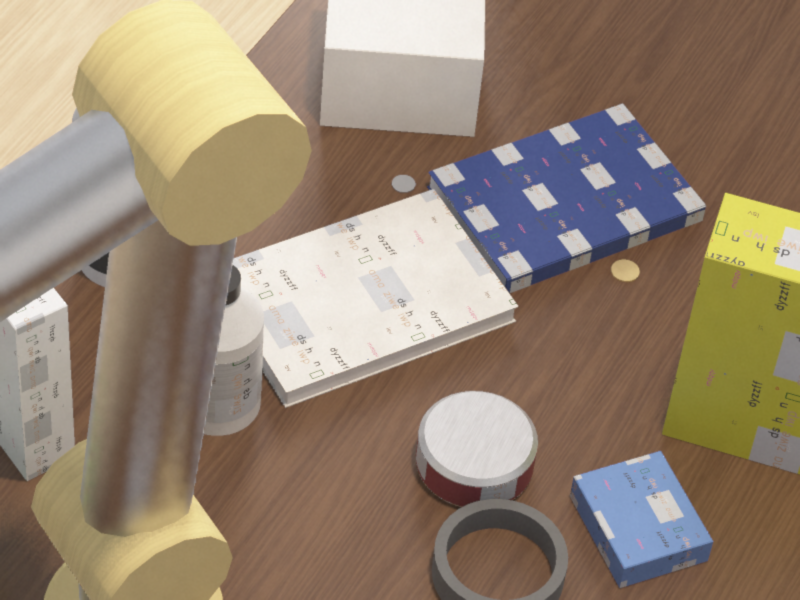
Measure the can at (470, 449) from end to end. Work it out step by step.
True size: about 8.5 cm
Edges: (416, 449), (536, 449)
Apparent size = 536 - 416 = 120 px
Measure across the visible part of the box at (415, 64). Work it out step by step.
True size: about 12.3 cm
Edges: (324, 59), (482, 68)
Apparent size = sqrt((482 - 324)^2 + (68 - 59)^2) = 158 px
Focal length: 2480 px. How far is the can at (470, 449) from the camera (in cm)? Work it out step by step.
Depth = focal length * true size / apparent size = 2480 * 8.5 / 120 = 175.7 cm
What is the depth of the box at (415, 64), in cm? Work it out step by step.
Depth = focal length * true size / apparent size = 2480 * 12.3 / 158 = 193.1 cm
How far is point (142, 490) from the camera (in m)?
1.495
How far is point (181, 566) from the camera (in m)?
1.542
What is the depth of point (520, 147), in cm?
196.5
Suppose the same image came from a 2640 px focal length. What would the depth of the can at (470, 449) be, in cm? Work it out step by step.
Depth = focal length * true size / apparent size = 2640 * 8.5 / 120 = 187.0 cm
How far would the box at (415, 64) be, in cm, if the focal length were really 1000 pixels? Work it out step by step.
Depth = focal length * true size / apparent size = 1000 * 12.3 / 158 = 77.8 cm
